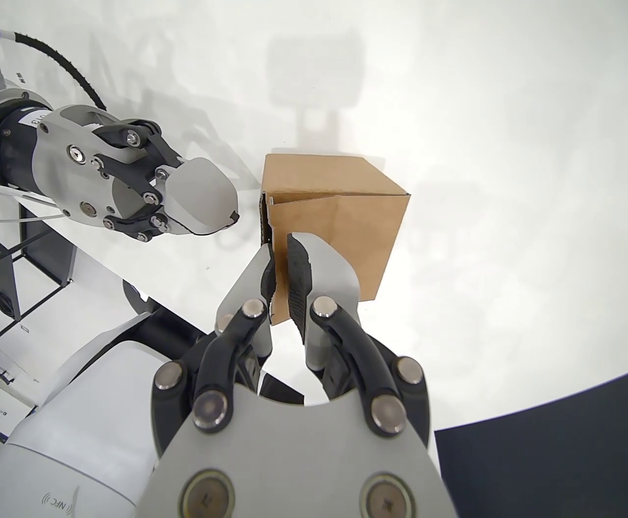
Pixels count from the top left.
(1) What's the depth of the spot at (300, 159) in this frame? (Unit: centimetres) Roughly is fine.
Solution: 19 centimetres
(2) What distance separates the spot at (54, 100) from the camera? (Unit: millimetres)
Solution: 216 millimetres
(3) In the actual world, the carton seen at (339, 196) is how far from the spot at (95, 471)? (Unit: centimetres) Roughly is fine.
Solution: 44 centimetres
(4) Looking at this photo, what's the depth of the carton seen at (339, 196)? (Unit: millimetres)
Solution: 129 millimetres
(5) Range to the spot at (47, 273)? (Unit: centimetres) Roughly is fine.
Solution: 133 centimetres
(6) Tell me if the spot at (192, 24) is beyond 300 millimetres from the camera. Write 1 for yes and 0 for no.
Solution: 0
